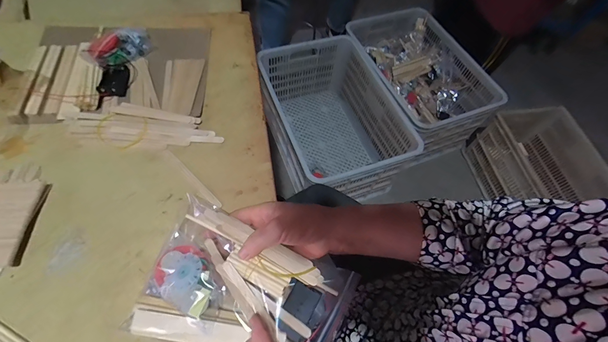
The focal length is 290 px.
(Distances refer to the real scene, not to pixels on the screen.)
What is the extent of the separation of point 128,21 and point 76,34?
0.087 m

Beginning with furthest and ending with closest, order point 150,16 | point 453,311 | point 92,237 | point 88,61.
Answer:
point 150,16 → point 88,61 → point 92,237 → point 453,311

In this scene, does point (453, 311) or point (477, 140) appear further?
point (477, 140)

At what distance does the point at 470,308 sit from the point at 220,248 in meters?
0.275

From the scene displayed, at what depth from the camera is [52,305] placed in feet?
1.079

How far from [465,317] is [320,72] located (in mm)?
1251

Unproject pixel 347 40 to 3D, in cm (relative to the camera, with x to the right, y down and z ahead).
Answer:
(18.0, -54.2, 122.3)

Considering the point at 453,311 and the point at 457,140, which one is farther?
the point at 457,140

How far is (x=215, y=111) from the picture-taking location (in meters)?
0.460

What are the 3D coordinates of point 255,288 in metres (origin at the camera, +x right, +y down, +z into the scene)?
(-0.053, 0.127, 0.319)

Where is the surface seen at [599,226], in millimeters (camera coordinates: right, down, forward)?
(249, 47, 249)

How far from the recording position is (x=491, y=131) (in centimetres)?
121.6

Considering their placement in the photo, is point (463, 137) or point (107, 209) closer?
point (107, 209)

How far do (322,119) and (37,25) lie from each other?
3.579 feet

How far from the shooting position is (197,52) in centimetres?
51.6

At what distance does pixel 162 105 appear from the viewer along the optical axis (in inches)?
18.01

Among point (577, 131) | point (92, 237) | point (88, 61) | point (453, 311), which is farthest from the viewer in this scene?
point (577, 131)

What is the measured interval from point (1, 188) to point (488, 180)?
1.460m

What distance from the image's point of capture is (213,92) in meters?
0.475

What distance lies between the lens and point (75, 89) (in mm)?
439

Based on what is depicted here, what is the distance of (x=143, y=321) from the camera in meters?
0.308

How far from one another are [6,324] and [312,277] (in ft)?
1.092

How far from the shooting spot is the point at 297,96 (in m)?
1.460
